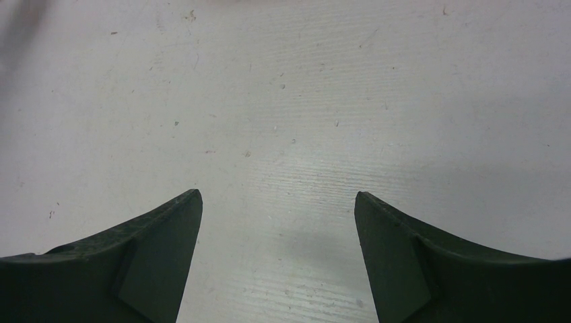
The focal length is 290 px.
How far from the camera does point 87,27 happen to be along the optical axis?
0.40m

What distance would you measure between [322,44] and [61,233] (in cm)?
34.9

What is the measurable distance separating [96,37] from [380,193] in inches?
16.23

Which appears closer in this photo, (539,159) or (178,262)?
(178,262)

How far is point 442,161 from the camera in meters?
0.20

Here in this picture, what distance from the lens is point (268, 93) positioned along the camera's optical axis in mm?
263

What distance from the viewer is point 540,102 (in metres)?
0.18

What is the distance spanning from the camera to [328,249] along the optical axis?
8.39 inches

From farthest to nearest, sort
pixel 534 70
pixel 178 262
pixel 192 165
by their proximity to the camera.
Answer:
1. pixel 192 165
2. pixel 534 70
3. pixel 178 262

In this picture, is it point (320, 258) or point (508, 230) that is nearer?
point (508, 230)

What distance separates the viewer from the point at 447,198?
7.54 inches

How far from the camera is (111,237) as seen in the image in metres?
0.09

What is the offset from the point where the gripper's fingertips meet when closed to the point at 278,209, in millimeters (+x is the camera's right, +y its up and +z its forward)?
(-1, -21, 86)

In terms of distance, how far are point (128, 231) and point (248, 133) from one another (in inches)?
7.02

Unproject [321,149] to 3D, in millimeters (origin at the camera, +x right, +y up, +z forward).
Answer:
(30, 10, 233)

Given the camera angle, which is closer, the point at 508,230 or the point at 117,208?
the point at 508,230

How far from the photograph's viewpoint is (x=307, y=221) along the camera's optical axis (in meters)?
0.22

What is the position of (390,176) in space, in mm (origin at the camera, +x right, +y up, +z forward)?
(76, -11, 208)

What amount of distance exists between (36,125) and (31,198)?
10.3 centimetres

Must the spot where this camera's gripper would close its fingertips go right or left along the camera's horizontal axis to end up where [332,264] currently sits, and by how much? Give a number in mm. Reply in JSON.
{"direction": "right", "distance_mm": 38}

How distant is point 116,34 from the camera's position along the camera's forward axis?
371 millimetres

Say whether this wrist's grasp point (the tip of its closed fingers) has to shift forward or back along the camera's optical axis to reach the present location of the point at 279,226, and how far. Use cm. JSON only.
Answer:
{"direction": "forward", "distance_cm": 8.3}

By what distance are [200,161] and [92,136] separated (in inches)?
6.58

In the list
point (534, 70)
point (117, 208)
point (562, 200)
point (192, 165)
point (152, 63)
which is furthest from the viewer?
point (152, 63)

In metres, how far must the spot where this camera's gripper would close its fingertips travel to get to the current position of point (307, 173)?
0.09

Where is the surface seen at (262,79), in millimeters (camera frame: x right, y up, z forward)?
(-19, 75, 269)

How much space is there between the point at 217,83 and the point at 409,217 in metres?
0.23
